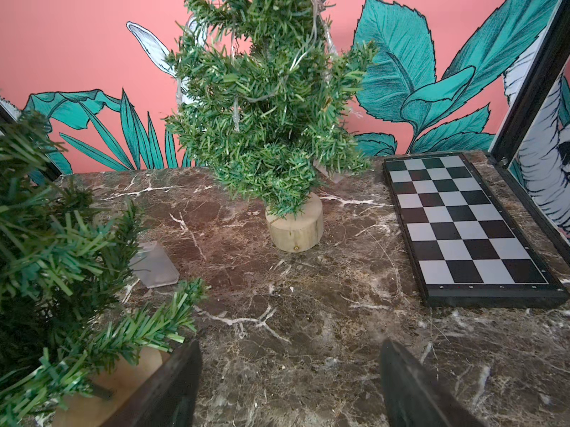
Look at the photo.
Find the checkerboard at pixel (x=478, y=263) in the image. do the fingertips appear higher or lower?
In the image, the fingertips appear lower than the checkerboard at pixel (x=478, y=263).
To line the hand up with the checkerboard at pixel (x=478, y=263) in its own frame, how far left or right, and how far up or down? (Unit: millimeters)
Shift 239 mm right and 92 mm down.
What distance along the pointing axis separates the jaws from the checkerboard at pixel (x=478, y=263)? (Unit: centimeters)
The checkerboard at pixel (x=478, y=263): 18.5 cm.
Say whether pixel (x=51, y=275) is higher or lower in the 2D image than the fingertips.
Pixel (x=51, y=275) is higher in the 2D image.
